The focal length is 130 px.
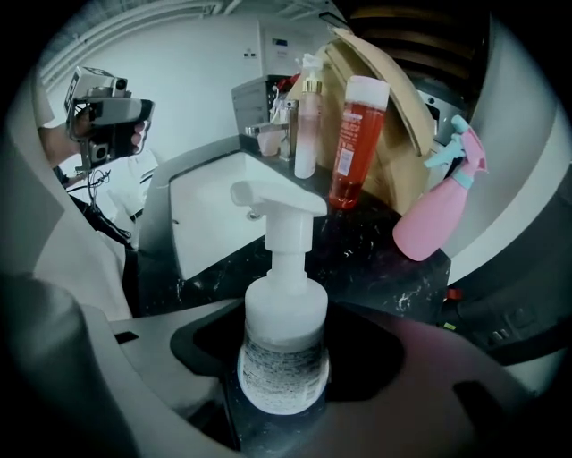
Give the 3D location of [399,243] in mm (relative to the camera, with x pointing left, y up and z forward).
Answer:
(-194, -22, 191)

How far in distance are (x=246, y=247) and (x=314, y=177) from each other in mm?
248

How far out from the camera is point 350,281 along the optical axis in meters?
0.166

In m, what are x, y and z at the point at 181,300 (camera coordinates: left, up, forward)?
(0.148, -0.098, 0.148)

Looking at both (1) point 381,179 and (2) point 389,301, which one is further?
(1) point 381,179

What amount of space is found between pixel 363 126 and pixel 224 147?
61.4 centimetres

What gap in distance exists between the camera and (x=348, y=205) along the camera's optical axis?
0.247 m

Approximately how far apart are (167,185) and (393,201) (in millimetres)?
652

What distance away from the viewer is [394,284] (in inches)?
6.26

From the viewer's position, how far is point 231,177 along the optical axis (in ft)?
1.421

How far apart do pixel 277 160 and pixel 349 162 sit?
28.5cm

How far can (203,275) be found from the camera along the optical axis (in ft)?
0.567

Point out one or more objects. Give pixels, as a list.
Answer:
- bottle (284, 335)

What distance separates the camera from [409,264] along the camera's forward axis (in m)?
0.176

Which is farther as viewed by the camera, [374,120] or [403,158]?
[403,158]

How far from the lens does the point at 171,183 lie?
0.362 m

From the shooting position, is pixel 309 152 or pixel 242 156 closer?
pixel 309 152

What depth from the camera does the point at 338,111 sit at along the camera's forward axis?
21.4 cm
